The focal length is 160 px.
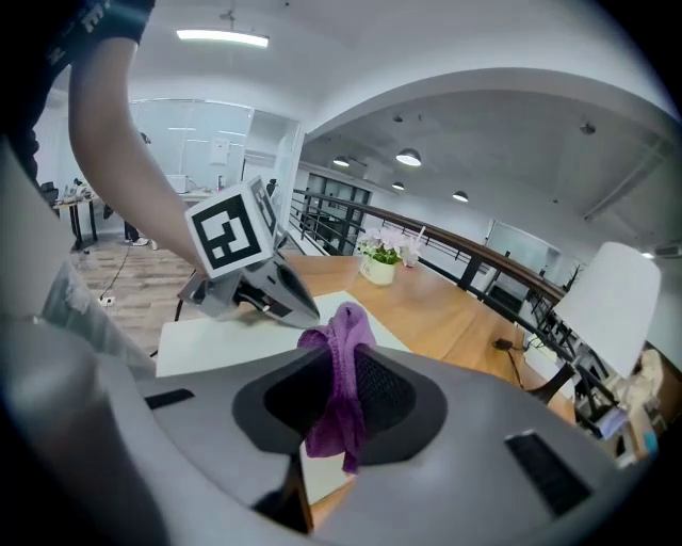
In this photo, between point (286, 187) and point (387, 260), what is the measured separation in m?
3.342

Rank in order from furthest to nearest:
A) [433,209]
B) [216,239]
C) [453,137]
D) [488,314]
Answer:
[433,209], [453,137], [488,314], [216,239]

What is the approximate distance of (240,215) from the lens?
0.382 ft

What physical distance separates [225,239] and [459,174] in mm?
6157

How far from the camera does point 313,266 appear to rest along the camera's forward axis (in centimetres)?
56.4

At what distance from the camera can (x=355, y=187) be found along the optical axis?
5960 millimetres

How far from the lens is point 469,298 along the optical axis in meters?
0.650

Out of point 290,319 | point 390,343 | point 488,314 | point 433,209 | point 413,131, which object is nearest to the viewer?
point 290,319

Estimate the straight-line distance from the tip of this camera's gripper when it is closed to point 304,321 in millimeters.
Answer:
119

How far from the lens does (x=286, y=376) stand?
6.2cm

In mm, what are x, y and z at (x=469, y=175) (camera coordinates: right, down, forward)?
(3853, -2801, 3737)

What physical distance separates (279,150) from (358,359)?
16.617 ft

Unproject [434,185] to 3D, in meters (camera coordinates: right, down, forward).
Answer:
(3.209, -2.891, 4.829)

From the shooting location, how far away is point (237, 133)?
2.123 m

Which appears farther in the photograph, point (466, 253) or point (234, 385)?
point (466, 253)

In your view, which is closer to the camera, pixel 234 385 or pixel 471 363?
pixel 234 385

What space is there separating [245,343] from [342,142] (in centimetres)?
591.6

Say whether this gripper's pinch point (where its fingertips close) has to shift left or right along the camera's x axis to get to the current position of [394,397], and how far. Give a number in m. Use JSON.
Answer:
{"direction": "right", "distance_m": 0.032}

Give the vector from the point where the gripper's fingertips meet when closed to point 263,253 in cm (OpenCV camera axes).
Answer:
(-6.2, -6.6, 2.5)

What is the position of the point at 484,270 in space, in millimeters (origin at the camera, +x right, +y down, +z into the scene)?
(3960, 75, 3643)

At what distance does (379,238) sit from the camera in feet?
1.561

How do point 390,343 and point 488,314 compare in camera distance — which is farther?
point 488,314

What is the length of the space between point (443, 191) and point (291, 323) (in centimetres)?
621.1

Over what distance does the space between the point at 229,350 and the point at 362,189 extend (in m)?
6.881

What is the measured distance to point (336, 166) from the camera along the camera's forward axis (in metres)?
4.961

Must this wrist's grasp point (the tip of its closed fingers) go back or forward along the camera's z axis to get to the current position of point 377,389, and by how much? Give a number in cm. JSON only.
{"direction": "back", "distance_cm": 3.0}

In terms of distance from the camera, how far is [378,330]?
10.31 inches
